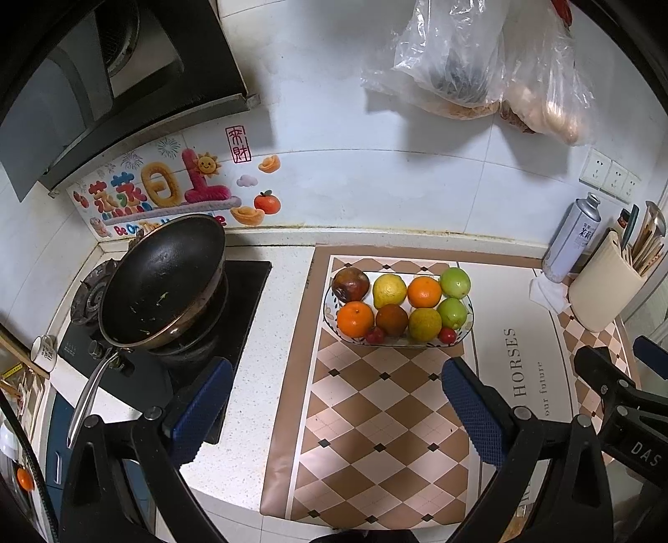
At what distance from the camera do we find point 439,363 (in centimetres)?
40.0

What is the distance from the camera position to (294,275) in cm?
54.8

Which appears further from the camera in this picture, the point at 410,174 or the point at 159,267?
the point at 159,267

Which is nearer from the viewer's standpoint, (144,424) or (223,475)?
(144,424)

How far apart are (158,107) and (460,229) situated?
2.142 feet

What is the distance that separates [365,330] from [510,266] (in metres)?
0.414

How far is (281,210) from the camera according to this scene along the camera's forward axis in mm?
546

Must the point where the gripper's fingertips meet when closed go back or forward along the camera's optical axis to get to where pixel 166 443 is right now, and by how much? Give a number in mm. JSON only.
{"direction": "back", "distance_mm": 73}

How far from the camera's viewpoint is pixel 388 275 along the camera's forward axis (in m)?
0.443

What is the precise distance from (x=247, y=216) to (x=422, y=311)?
440 millimetres

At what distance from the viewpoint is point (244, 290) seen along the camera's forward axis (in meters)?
0.527

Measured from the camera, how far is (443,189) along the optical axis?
0.454 metres

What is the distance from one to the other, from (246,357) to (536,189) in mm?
685

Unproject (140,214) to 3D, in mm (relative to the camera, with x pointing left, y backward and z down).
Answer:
(577, -574, -204)

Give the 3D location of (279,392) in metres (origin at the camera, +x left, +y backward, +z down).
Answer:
(0.093, -0.390, 0.179)

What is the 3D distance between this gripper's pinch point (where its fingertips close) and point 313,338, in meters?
0.328

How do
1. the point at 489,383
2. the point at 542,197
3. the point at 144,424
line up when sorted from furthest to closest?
1. the point at 542,197
2. the point at 489,383
3. the point at 144,424

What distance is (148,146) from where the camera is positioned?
1.334 feet

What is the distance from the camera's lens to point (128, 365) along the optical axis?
414mm

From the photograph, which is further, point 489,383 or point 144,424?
point 489,383

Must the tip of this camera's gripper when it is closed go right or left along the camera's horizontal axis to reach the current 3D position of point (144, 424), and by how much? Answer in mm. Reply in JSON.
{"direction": "left", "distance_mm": 64}

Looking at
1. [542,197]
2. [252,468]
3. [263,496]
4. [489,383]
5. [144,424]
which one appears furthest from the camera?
[542,197]

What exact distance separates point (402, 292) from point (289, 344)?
219 mm

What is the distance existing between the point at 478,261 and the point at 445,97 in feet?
1.322

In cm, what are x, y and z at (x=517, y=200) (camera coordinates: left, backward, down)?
(-39.4, -43.1, -18.0)

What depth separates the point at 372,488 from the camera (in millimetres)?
281

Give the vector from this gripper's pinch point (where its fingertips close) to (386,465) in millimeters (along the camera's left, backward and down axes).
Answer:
(-75, -171, 234)
